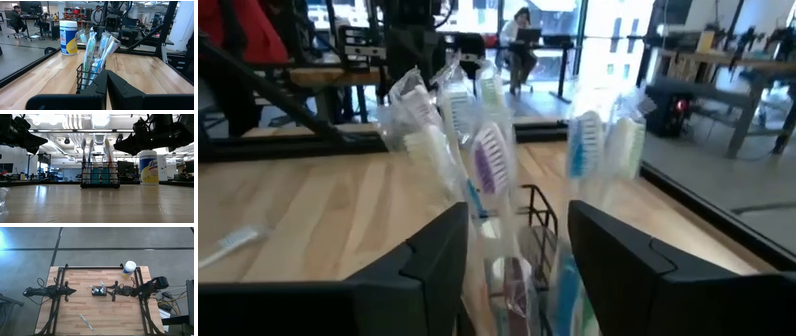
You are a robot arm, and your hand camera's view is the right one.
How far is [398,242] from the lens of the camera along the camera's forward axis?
0.345m

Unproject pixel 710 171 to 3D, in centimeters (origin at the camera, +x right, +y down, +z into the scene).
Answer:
(170.6, 5.8, 239.7)

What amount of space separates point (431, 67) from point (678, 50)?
366.4 cm

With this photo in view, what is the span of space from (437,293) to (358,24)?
0.394m

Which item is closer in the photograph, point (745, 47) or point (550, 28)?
point (745, 47)

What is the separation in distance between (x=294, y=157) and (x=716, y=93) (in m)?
3.360

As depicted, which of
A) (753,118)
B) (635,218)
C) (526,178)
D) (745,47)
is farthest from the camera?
(745,47)

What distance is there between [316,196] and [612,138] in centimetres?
42.0

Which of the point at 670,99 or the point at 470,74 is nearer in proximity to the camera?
the point at 470,74

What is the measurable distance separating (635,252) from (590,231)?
20mm

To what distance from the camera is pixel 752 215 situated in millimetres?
1907

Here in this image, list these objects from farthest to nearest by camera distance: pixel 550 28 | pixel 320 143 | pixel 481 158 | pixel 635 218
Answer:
1. pixel 550 28
2. pixel 320 143
3. pixel 635 218
4. pixel 481 158

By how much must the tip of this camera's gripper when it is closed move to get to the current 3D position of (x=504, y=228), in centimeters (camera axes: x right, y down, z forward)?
(-0.6, 1.0, 2.8)

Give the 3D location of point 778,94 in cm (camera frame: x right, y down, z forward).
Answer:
(278.4, -69.2, 297.6)

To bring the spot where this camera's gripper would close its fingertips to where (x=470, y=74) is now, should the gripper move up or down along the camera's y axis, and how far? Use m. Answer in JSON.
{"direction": "up", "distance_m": 0.148}

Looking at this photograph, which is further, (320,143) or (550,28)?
(550,28)

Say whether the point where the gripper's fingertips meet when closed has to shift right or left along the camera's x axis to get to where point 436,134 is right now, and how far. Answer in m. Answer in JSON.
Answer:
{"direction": "left", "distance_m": 0.038}

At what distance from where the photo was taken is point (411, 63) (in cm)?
35.5

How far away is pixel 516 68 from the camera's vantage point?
4095mm

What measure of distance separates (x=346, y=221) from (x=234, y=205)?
164 millimetres

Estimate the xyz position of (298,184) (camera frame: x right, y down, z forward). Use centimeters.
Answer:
(-29.6, 3.1, 45.3)

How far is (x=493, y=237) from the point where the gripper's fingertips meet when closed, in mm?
34

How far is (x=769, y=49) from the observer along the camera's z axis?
2.826 m

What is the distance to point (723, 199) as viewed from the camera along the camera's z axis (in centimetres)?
202.8

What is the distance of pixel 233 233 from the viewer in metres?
0.342

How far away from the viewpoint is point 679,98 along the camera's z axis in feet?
9.608

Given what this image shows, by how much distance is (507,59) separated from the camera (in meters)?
4.079
